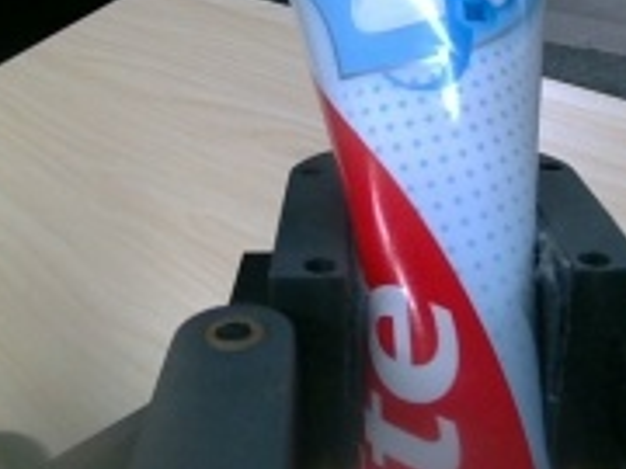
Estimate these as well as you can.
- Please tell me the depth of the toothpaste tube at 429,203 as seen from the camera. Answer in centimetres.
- 8.2 centimetres or so.
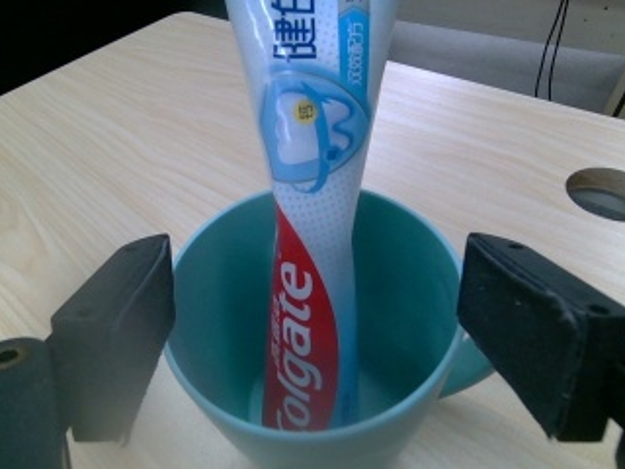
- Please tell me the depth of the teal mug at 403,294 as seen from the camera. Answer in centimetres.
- 16.0 centimetres or so.
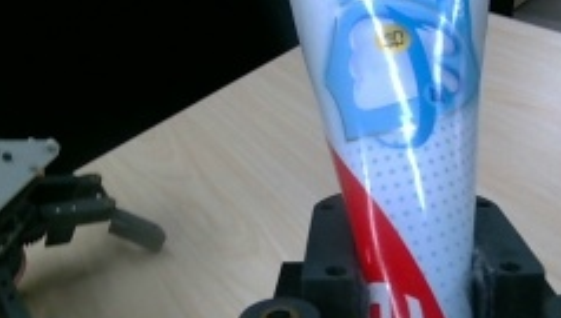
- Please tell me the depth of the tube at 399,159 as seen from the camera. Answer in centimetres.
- 8.1 centimetres or so.
